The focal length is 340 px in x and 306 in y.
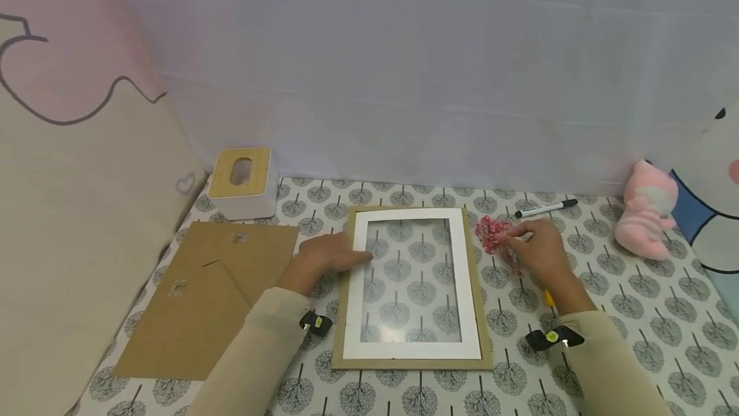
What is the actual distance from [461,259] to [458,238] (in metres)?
0.042

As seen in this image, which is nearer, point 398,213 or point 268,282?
point 268,282

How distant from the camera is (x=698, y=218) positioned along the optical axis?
597 millimetres

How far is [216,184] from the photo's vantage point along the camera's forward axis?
2.107ft

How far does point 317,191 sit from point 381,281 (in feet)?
0.846

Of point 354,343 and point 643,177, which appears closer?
point 354,343

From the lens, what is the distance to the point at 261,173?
0.657 m

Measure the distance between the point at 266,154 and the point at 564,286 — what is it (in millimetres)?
576

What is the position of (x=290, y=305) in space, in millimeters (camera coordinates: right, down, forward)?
(-103, 143, 461)

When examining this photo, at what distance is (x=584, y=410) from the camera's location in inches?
17.67

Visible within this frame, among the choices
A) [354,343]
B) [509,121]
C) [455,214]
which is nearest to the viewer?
[354,343]

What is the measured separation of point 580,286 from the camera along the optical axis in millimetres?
470

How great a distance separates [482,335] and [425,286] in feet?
0.409

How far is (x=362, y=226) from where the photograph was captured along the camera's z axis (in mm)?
657

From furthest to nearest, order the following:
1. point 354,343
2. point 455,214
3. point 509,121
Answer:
1. point 455,214
2. point 509,121
3. point 354,343

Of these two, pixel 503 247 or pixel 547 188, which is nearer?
pixel 503 247

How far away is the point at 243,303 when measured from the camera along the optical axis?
22.83 inches

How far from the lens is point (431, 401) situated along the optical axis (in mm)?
480

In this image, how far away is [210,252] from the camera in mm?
638

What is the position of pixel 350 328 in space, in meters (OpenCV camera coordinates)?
(-0.029, 0.210, 0.543)

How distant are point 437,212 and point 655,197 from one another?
0.398m

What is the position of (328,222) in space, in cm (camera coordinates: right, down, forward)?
(-8.1, 3.3, 68.2)

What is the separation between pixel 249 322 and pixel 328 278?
0.177 meters
